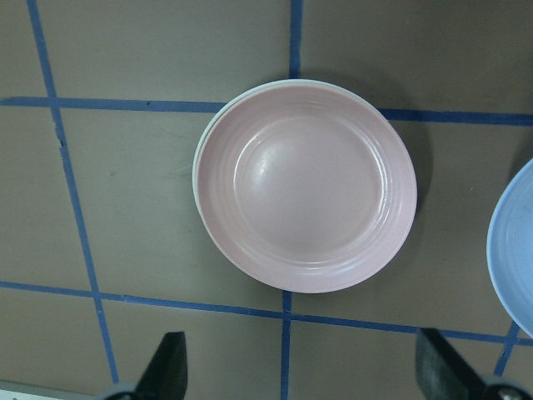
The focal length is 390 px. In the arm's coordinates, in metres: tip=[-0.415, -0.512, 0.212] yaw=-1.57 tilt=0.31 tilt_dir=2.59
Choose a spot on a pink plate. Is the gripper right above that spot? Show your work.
Pink plate: at (304, 183)
Spot straight below the gripper: (321, 173)
Gap right in the picture ≈ -0.016 m
Gap up in the picture ≈ -0.011 m
Picture right, in the arm's axes = (cos(yaw), sin(yaw)) = (cos(-1.57), sin(-1.57)) = (0.001, -1.000)
Picture up, in the arm's axes = (-sin(yaw), cos(yaw)) = (1.000, 0.001)
Move = gap right × picture right + gap up × picture up = -0.016 × (0.001, -1.000) + (-0.011) × (1.000, 0.001) = (-0.011, 0.016) m
Goal = tip + move = (-0.415, -0.512) + (-0.011, 0.016) = (-0.426, -0.496) m
Distance to move = √((-0.011)² + 0.016²) = 0.019 m
Lined up (within 0.02 m)? 0.019 < 0.02, so yes
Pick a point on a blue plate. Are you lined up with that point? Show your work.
Blue plate: at (510, 241)
Spot straight below the gripper: (321, 173)
Gap right in the picture ≈ 0.177 m
Gap up in the picture ≈ -0.060 m
Picture right, in the arm's axes = (cos(yaw), sin(yaw)) = (cos(-1.57), sin(-1.57)) = (0.001, -1.000)
Picture up, in the arm's axes = (-sin(yaw), cos(yaw)) = (1.000, 0.001)
Move = gap right × picture right + gap up × picture up = 0.177 × (0.001, -1.000) + (-0.060) × (1.000, 0.001) = (-0.060, -0.177) m
Goal = tip + move = (-0.415, -0.512) + (-0.060, -0.177) = (-0.475, -0.689) m
Distance to move = √((-0.060)² + (-0.177)²) = 0.187 m
Lined up (within 0.02 m)? 0.187 ≥ 0.02, so no
